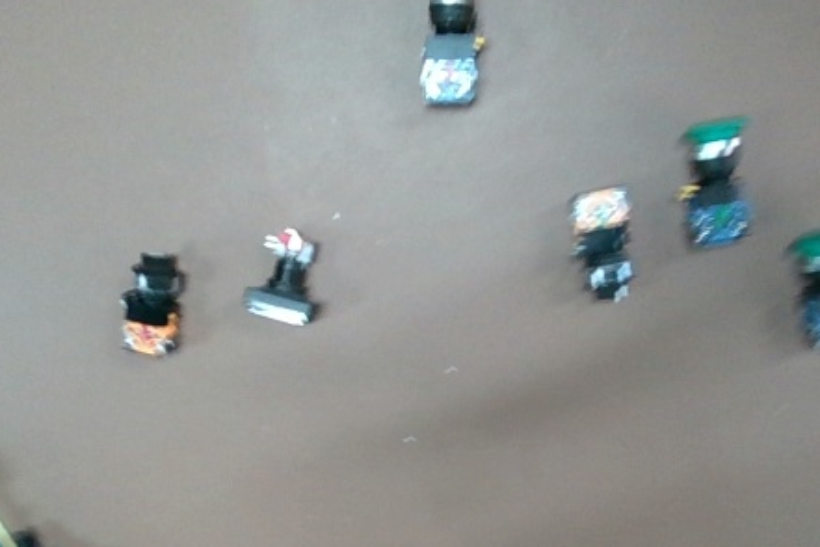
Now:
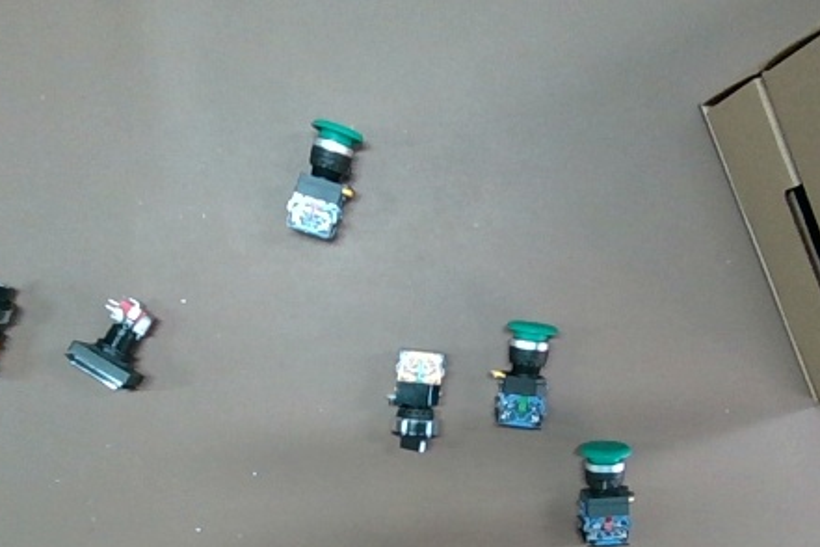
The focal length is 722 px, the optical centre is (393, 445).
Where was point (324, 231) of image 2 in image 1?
[467, 93]
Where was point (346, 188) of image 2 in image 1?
[478, 37]
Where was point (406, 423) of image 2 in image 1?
[597, 273]
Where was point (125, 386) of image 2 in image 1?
[306, 317]
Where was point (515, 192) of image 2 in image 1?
out of view
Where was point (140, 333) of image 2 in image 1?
[305, 261]
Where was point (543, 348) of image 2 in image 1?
[734, 145]
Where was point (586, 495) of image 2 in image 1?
[813, 293]
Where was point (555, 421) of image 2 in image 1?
[760, 223]
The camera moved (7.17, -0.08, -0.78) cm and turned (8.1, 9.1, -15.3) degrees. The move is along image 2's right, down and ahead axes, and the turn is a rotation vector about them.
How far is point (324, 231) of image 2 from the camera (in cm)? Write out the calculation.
Match in image 1: (467, 93)
Lens distortion: small
Corrected for the turn = (467, 93) rotated by (-8.1, -9.1, 15.3) degrees = (424, 229)
Disparity in x = 424 - 324 = 100 px
Pixels from centre = 424 - 393 = 31 px
Depth = (focal length * move right - pixels from centre * move ahead) / disparity = (722 * 7.17 - 31 * (-0.78)) / 100 = (5176.74 - (-24.18)) / 100 = 5200.92 / 100 = 52.0 cm
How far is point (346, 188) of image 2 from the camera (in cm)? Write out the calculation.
Match in image 1: (478, 37)
Lens distortion: small
Corrected for the turn = (478, 37) rotated by (-8.1, -9.1, 15.3) degrees = (446, 185)
Disparity in x = 446 - 346 = 100 px
Pixels from centre = 446 - 393 = 53 px
Depth = (focal length * move right - pixels from centre * move ahead) / disparity = (722 * 7.17 - 53 * (-0.78)) / 100 = (5176.74 - (-41.34)) / 100 = 5218.08 / 100 = 52.2 cm
